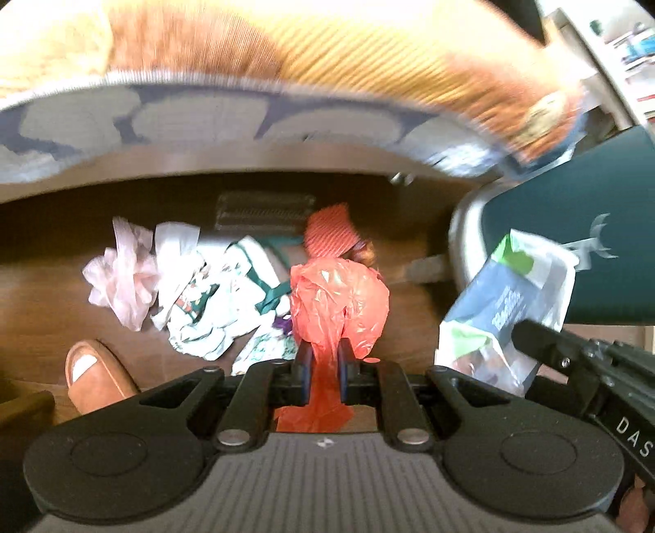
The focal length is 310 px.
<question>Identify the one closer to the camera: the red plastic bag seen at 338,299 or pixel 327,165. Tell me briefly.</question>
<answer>It's the red plastic bag seen at 338,299.</answer>
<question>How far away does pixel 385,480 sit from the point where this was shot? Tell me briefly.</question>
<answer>0.046 metres from the camera.</answer>
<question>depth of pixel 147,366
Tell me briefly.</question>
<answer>0.404 metres from the camera.</answer>
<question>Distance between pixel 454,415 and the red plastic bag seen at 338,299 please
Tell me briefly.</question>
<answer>It comes to 0.088 metres.</answer>
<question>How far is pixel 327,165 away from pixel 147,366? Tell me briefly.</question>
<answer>Looks like 0.390 metres.</answer>
